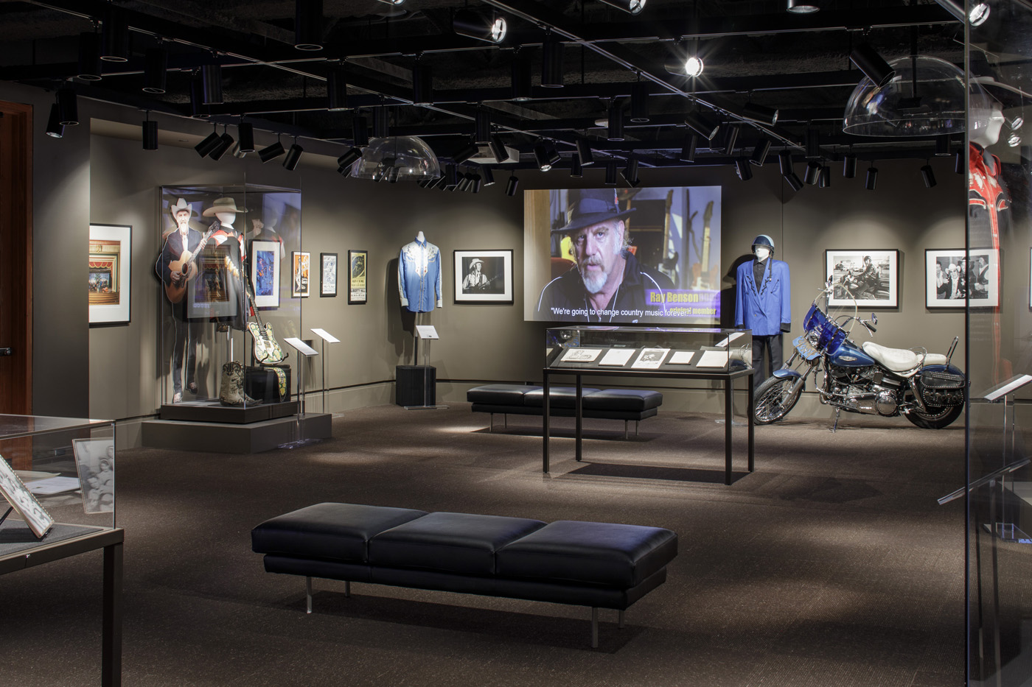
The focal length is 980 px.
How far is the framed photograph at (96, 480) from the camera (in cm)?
306.8
